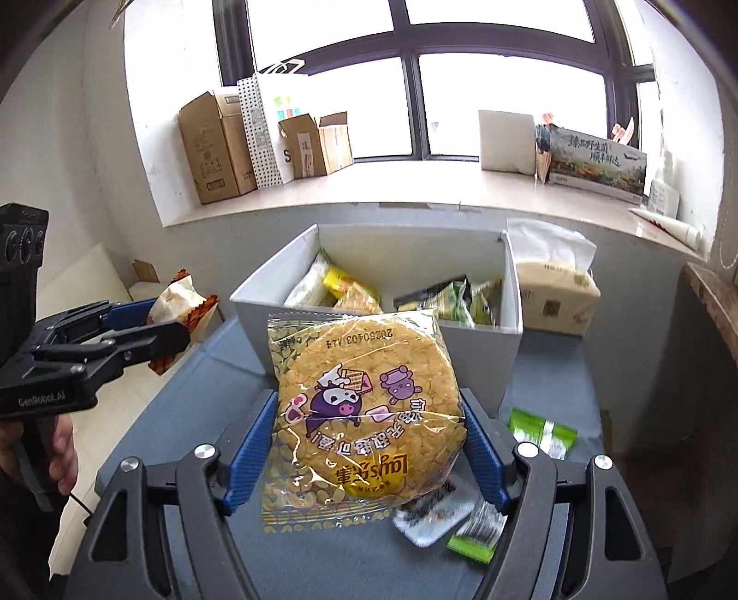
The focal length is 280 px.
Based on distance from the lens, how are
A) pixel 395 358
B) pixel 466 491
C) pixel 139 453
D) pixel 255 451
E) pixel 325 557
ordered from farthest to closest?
pixel 139 453 → pixel 466 491 → pixel 325 557 → pixel 395 358 → pixel 255 451

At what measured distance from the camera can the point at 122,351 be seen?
101 millimetres

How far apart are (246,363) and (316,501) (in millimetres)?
328

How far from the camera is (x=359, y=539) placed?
0.187 metres

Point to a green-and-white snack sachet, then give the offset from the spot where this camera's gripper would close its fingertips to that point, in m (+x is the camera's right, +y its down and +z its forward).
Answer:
(542, 432), offset (0.174, 0.073, 0.092)

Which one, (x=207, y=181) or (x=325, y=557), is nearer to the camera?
(x=325, y=557)

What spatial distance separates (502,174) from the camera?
60.6 centimetres

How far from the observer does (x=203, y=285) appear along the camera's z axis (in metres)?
0.848

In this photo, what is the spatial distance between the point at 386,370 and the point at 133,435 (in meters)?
0.409

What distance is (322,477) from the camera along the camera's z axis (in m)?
0.089

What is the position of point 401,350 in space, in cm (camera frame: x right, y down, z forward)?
(1.5, 1.3, 11.7)

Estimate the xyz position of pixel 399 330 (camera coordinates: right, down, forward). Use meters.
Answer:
(0.016, 0.005, 0.123)

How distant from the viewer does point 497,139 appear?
0.584m

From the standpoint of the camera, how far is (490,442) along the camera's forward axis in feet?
0.251

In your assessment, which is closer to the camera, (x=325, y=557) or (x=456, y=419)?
(x=456, y=419)

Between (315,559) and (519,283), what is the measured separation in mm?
370

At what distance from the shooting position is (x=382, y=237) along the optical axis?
40.0cm
